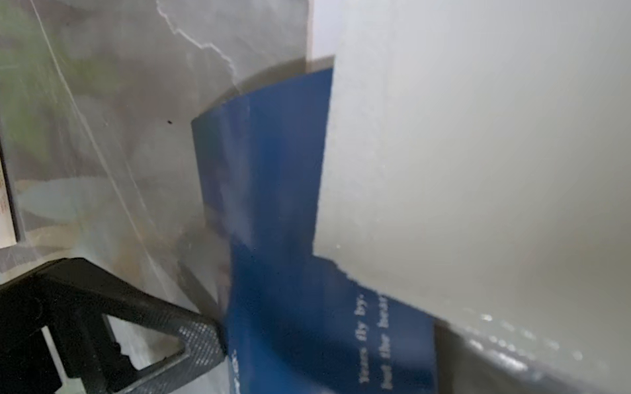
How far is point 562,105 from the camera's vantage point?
69mm

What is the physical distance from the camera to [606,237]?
70 millimetres

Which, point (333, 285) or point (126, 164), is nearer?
point (333, 285)

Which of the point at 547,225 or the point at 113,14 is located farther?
the point at 113,14

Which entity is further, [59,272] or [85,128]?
[85,128]

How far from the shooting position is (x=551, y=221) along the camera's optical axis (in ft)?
0.245

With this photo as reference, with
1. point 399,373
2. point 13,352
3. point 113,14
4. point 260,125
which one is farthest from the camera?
point 113,14

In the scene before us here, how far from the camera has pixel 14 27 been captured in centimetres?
30.0

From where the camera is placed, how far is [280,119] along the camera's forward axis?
114mm

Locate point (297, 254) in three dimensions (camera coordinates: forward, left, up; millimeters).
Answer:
(114, 5, -14)

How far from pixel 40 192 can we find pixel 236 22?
0.261 meters

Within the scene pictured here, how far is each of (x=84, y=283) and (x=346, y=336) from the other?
117mm

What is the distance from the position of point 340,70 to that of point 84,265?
14.2cm

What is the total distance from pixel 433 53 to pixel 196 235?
0.110m

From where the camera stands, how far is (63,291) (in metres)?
0.170

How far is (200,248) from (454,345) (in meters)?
0.100

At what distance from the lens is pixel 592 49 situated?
6.4cm

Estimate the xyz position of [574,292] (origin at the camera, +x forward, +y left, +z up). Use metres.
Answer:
(0.074, -0.043, -0.015)

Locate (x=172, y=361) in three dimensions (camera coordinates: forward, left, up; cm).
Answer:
(16.7, 5.5, -5.9)

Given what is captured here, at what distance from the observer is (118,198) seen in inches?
8.32

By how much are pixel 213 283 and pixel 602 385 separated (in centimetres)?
11.9

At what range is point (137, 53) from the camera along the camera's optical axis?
17.5 cm

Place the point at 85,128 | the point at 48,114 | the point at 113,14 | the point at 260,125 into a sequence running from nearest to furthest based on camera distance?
the point at 260,125, the point at 113,14, the point at 85,128, the point at 48,114
